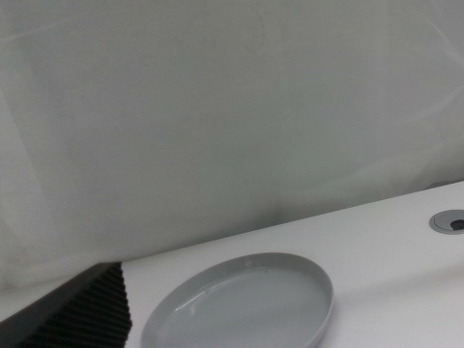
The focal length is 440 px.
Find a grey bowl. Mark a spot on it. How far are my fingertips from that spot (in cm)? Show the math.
Where the fingertips would meet: at (317, 289), depth ≈ 11.9 cm
Grey bowl: at (240, 304), depth ≈ 45.5 cm
Ahead = object depth - fingertip depth = 45.5 - 11.9 = 33.6 cm
Right of the fingertips ≈ -6.1 cm
Down from the fingertips ≈ 10.5 cm
Straight-line distance = sqrt(ahead^2 + right^2 + down^2) = sqrt(33.6^2 + (-6.1)^2 + 10.5^2) = 35.7 cm
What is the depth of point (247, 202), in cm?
62.2
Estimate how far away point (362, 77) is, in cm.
58.8
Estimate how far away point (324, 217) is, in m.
0.619
